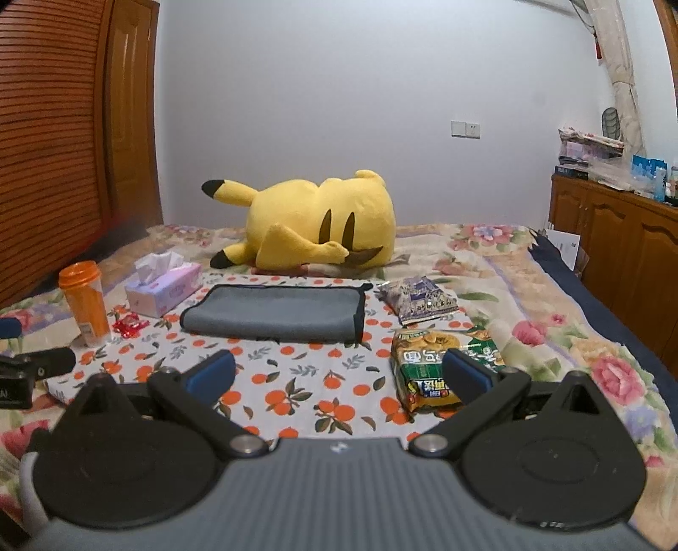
Is point (392,411) less than 0.2 metres away from where the picture was taken?
nope
Is point (491,106) less than 1.2 metres away from where the picture was taken?
nope
Is point (353,129) less than 2 metres away from where the picture was taken?
yep
Is point (416,161) less than 3 metres away from where the picture was taken?
yep
Is point (238,515) less than 0.056 metres away from where the picture was taken?
yep
Is point (371,8) less than 0.57 metres away from where the picture was taken?
nope
Camera-to-point (437,69) range, in m? A rough figure will do.
1.5 metres
